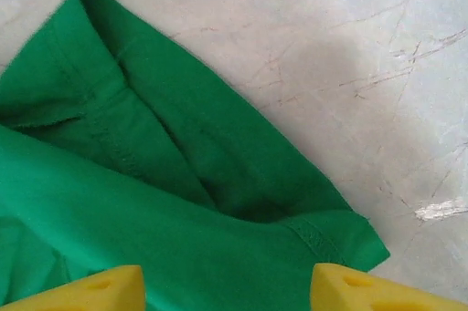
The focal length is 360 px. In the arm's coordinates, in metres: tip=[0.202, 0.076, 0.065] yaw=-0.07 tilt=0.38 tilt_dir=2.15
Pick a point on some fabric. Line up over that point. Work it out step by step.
Fabric: pixel (113, 155)
Going straight down, the gripper lands at: (247, 236)
Offset right in the image ≈ -0.057 m
Offset up in the image ≈ 0.024 m
Image right, in the arm's axes = (cos(yaw), sin(yaw)) = (cos(-0.07), sin(-0.07)) = (0.998, -0.070)
Image up, in the arm's axes = (-sin(yaw), cos(yaw)) = (0.070, 0.998)
Move = offset right * image right + offset up * image up = -0.057 * (0.998, -0.070) + 0.024 * (0.070, 0.998) = (-0.055, 0.028) m
Target = tip + move = (0.202, 0.076) + (-0.055, 0.028) = (0.147, 0.104) m
Length of the move = sqrt((-0.055)^2 + 0.028^2) = 0.062 m
Lined up before moving (within 0.02 m)? 0.062 >= 0.02, so no
